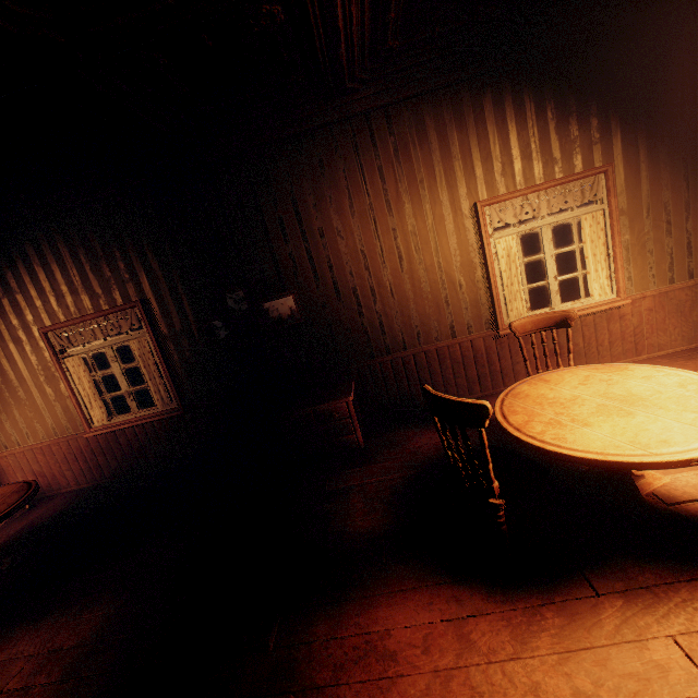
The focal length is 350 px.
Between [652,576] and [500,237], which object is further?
[500,237]

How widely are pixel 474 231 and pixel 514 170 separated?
792 millimetres

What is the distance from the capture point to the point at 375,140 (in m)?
4.11

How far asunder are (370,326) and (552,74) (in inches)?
137

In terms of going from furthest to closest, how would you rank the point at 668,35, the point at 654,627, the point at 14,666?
the point at 668,35 → the point at 14,666 → the point at 654,627

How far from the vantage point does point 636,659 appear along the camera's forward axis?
5.49ft

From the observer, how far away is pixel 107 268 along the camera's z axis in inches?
182

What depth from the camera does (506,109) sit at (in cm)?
397

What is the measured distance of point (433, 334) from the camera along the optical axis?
463 cm

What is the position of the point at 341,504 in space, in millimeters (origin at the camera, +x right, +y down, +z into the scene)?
(-68, 1498, 3363)

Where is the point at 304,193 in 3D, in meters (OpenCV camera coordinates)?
(-0.54, -1.91, 4.29)

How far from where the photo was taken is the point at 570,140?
4.02 metres

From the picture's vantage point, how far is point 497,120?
13.1 ft

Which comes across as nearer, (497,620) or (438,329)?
(497,620)

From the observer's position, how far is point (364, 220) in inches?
170

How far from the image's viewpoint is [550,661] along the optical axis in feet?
5.76

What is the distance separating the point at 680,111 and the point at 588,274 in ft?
6.31

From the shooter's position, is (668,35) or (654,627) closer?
(654,627)

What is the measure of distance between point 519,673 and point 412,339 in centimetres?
340

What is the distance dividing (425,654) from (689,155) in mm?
5630

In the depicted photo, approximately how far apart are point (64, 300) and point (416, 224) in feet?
15.7

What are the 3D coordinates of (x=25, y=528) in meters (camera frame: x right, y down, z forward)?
(-4.30, 2.39, 4.64)

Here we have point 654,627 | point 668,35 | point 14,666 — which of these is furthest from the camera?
point 668,35
